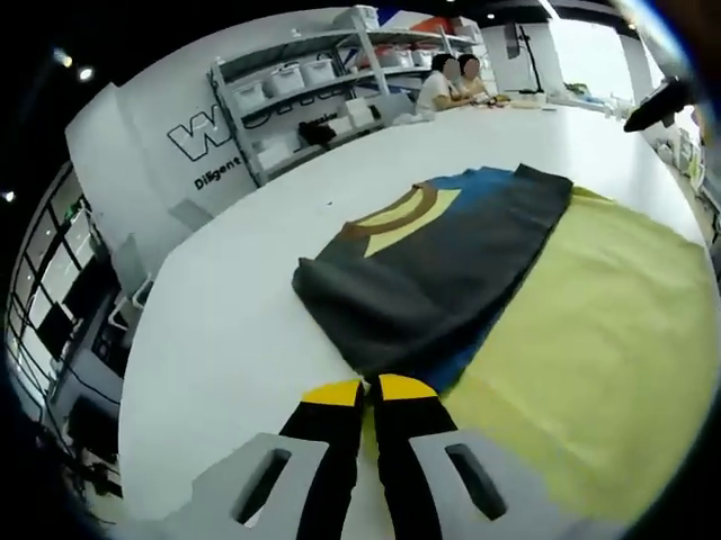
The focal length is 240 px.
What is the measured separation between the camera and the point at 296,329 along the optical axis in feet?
0.63

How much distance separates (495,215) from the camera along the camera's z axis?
0.699 feet

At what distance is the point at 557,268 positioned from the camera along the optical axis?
0.14 meters

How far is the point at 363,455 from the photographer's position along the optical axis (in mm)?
99

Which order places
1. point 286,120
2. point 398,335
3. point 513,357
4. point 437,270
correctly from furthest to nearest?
point 286,120, point 437,270, point 398,335, point 513,357

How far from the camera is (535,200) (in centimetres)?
20.6

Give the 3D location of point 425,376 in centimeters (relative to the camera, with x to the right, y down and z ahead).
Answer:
(3.4, 6.1, 12.4)

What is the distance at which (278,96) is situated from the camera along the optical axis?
4.923 ft

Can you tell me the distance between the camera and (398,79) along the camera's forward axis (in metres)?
2.62

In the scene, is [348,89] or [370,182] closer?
[370,182]

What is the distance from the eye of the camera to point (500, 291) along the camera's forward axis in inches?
5.73

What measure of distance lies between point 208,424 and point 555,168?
0.54m

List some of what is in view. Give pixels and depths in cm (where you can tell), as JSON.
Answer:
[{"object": "garment", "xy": [439, 270], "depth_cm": 18.4}, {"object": "yellow template", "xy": [586, 359]}, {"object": "white worktop", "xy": [225, 338], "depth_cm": 21.0}]

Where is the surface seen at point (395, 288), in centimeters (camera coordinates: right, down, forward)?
(2.3, 1.4, 18.1)

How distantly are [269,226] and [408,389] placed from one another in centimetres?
40.5

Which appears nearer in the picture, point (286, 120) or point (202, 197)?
point (202, 197)

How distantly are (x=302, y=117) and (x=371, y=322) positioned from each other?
2.80m

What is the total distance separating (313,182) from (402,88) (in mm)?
3333
